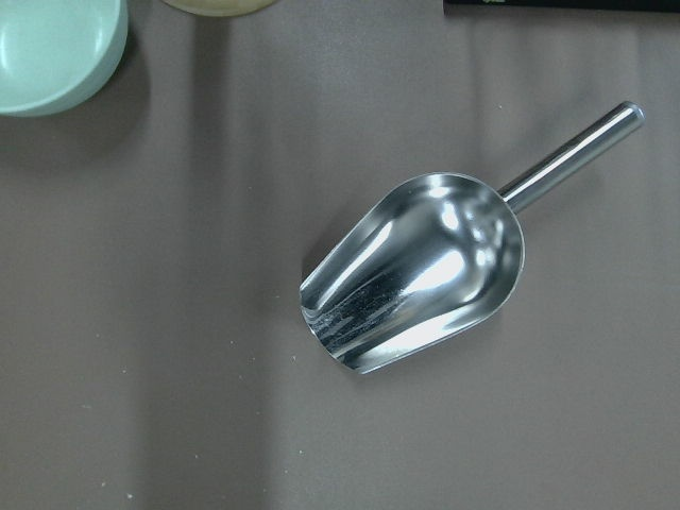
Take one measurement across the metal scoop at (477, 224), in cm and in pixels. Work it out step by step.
Actual size ≈ 7.9 cm
Endpoints: (453, 174), (511, 291)
Apparent size = √((511 − 453)² + (291 − 174)²) = 131 px
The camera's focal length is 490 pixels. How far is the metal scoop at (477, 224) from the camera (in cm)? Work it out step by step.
Depth = focal length × actual size / apparent size = 490 × 7.9 / 131 = 29.5 cm
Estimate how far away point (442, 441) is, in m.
0.332
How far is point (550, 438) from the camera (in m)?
0.333
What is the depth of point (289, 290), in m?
0.335
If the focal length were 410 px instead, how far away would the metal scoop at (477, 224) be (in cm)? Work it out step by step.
Depth = focal length × actual size / apparent size = 410 × 7.9 / 131 = 24.7 cm
